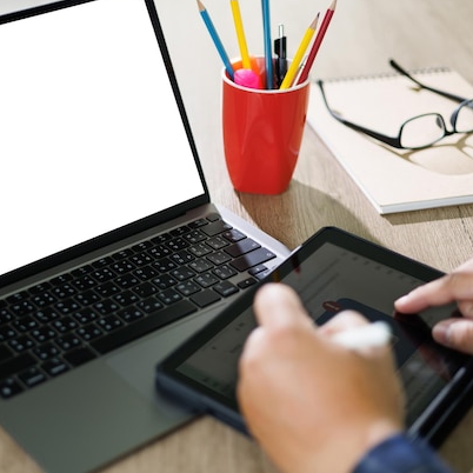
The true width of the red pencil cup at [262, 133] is 6.7 cm.
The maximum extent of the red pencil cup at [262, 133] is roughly 11.6 cm.
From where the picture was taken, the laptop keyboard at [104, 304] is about 89.3 cm away.
